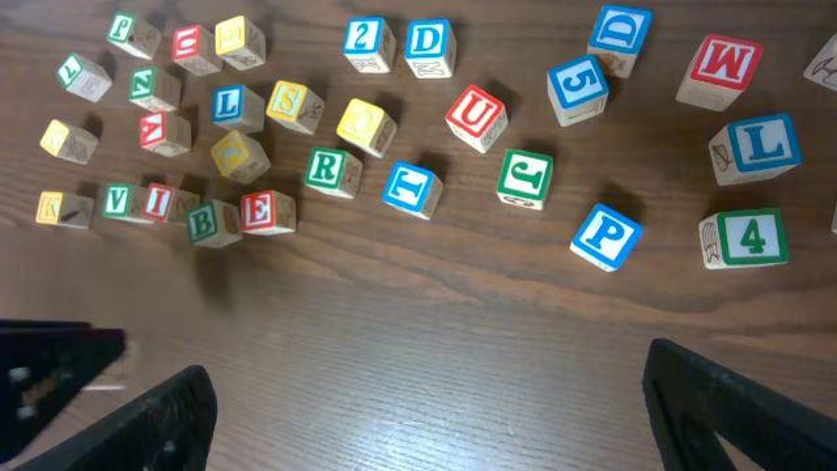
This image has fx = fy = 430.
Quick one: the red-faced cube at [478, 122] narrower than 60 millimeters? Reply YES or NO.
YES
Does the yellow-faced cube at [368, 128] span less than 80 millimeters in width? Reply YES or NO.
YES
